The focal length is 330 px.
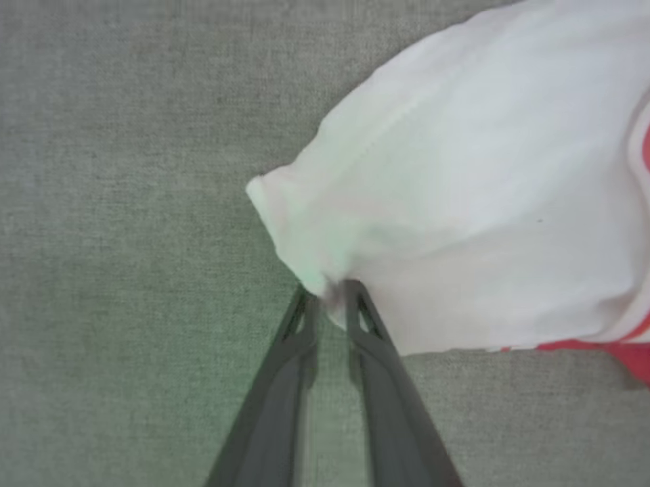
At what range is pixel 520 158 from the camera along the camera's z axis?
96 mm

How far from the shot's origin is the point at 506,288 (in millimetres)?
100

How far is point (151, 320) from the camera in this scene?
11.8cm

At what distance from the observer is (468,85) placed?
93mm

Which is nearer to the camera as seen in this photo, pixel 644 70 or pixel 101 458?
pixel 644 70

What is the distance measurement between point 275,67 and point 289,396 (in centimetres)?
9.8

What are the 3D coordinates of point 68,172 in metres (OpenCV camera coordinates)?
(-0.088, -0.024, 0.113)

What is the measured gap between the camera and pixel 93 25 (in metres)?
0.110

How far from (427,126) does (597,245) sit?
6.4 cm

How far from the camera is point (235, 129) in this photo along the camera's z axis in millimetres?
109

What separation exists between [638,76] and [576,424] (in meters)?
0.123

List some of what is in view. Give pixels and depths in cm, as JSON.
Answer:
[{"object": "white sleeve", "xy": [481, 223], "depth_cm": 9.8}]

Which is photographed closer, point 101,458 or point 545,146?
point 545,146

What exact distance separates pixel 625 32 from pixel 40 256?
0.675 ft

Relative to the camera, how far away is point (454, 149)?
0.312ft

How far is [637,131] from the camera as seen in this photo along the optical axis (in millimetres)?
95

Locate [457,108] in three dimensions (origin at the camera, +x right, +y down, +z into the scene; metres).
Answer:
(0.038, -0.039, 0.094)
